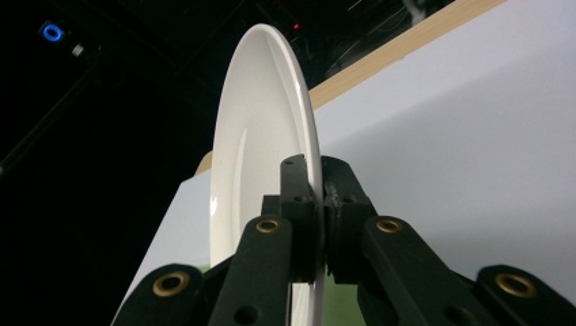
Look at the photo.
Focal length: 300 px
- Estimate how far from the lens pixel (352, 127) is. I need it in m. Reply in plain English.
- The camera is separated from pixel (352, 127) by 0.351 metres.
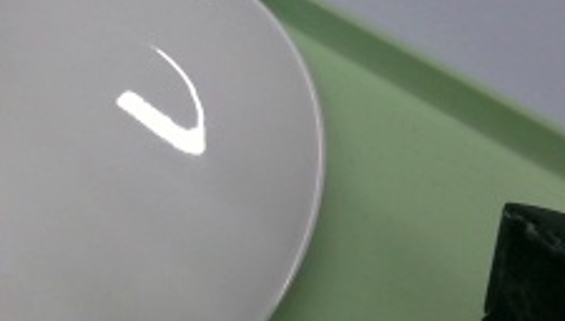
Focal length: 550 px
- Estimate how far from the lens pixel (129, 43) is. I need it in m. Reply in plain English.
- The camera is separated from pixel (129, 43) by 0.207 metres.
